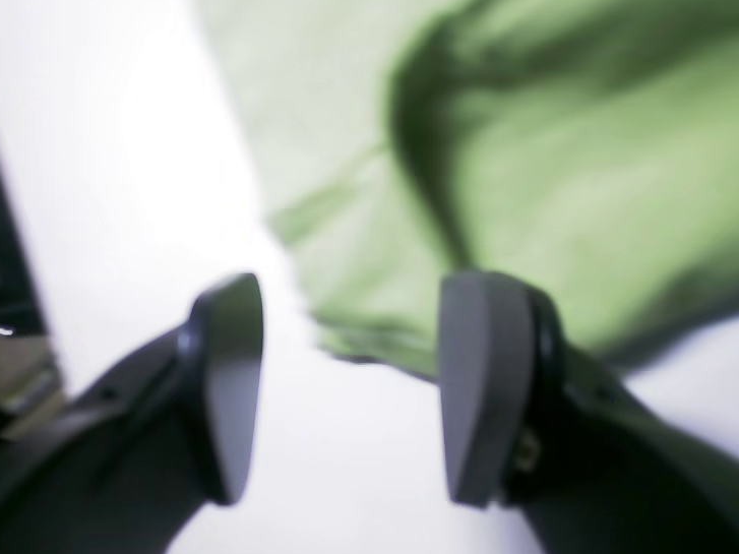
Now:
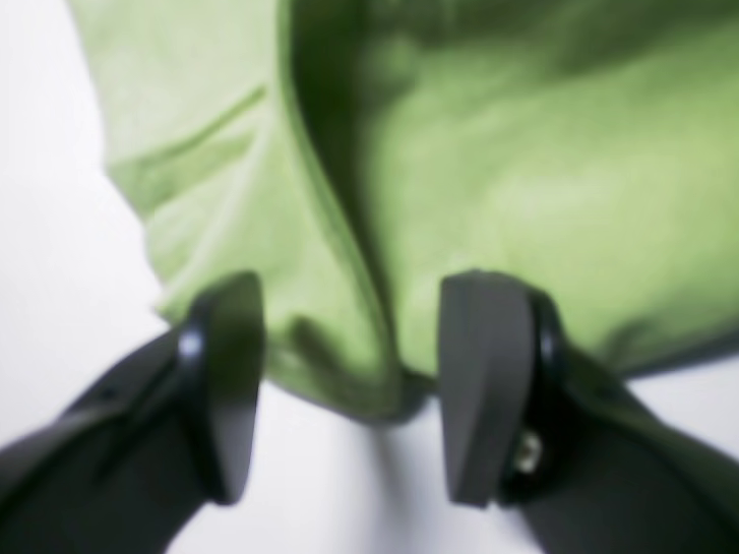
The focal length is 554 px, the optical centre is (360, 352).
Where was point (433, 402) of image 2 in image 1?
hidden
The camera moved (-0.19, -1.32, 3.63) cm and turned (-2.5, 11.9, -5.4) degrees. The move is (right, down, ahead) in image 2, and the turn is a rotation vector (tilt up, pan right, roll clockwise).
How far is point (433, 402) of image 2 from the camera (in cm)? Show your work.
Match in image 1: hidden, so can't triangulate
Depth ~ 13.8 cm
